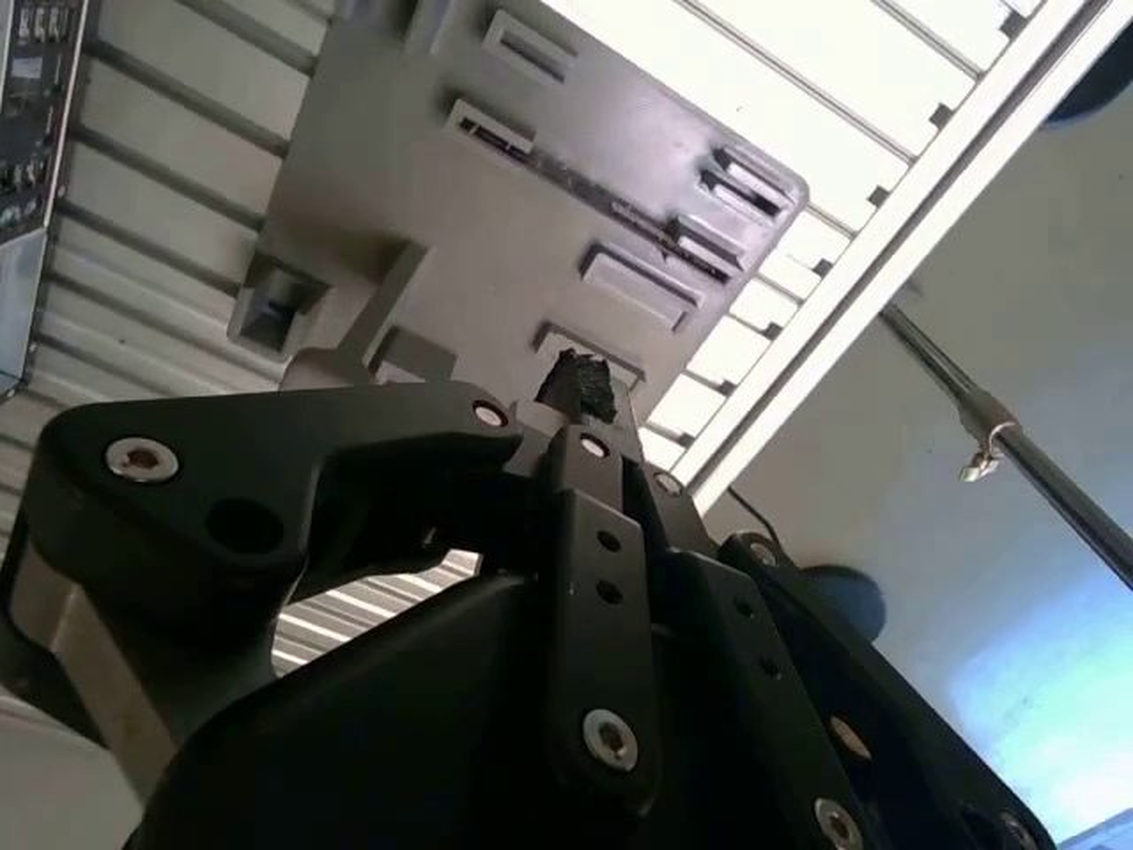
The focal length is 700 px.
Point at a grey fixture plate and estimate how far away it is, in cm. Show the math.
Location: (576, 204)
Endpoints: (288, 155), (770, 246)
Size in the image = √((770 − 288)² + (246 − 155)²) = 491 px
Real size ≈ 22.7 cm
Depth = focal length × real size / size in the image = 700 × 22.7 / 491 = 32.4 cm
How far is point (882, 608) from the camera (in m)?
1.606
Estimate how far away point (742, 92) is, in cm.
30.4
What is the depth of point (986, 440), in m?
0.493
